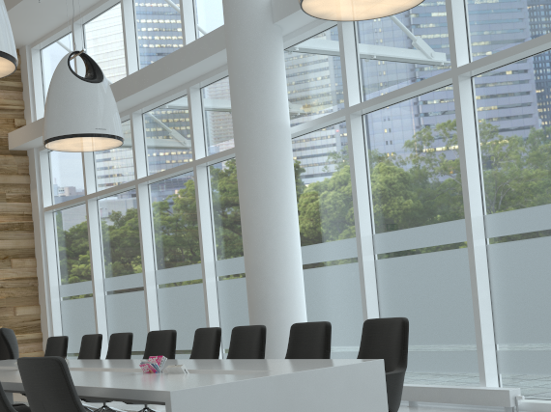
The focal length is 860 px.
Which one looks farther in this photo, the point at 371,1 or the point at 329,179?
the point at 329,179

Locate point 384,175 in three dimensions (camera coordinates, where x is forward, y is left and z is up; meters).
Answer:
(9.19, -1.16, 0.33)

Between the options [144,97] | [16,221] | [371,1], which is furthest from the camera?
[16,221]

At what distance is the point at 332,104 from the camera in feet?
32.5

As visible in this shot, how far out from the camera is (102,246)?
1427cm

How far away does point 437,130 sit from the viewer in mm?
8561

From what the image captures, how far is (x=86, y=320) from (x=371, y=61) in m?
7.67

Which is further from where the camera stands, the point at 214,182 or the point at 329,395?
the point at 214,182

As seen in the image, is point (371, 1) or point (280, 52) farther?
point (280, 52)

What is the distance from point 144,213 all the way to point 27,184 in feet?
11.8

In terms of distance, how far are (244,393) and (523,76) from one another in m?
4.49

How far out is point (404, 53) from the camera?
8.96 m

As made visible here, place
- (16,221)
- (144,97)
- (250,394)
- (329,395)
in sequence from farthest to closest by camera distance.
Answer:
(16,221), (144,97), (329,395), (250,394)

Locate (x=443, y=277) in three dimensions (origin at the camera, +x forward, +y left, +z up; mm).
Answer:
(8479, -1673, -712)

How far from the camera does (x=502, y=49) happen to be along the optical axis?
7894mm

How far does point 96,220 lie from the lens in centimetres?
1435

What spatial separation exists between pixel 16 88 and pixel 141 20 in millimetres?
3678

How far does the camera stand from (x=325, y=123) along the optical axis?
32.0ft

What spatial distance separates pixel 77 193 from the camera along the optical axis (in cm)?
1489

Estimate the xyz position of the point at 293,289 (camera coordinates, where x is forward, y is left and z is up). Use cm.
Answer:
(952, -20, -94)

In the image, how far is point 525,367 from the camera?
762 cm

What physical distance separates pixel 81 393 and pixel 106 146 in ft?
16.9

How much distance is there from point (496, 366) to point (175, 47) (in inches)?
275
